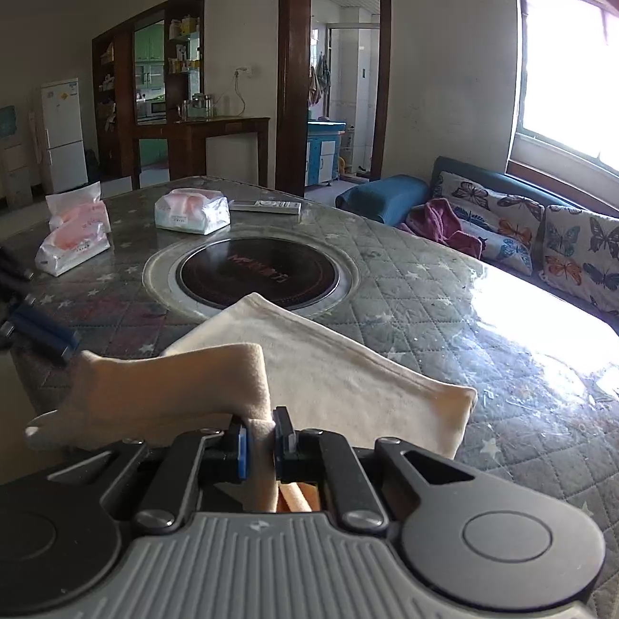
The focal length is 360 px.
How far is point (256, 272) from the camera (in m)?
0.52
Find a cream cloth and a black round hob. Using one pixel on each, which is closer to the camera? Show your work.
Cream cloth: pixel (336, 385), depth: about 31.7 cm
Black round hob: pixel (292, 274), depth: about 51.2 cm
Comparison: 31.7 < 51.2
Closer: cream cloth
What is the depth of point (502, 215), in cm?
138.7
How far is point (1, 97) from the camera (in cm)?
276.7
